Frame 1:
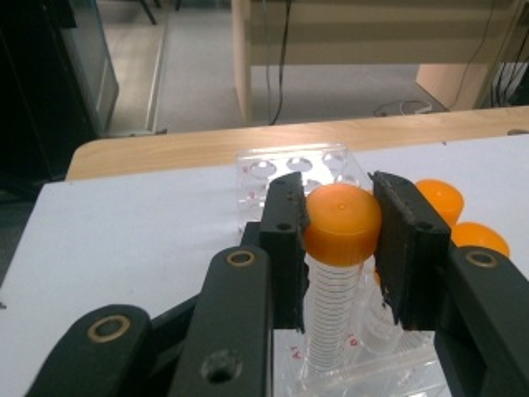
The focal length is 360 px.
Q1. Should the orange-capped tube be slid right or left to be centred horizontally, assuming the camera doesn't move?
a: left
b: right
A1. a

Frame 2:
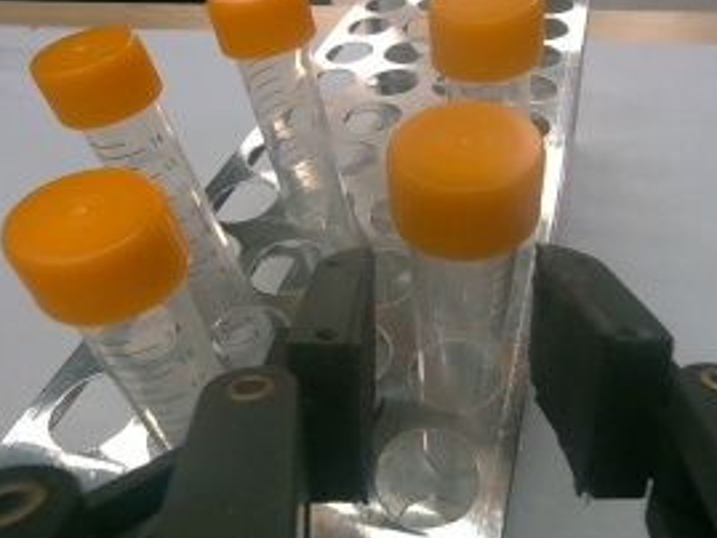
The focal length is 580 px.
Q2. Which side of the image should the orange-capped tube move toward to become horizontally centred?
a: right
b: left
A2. a

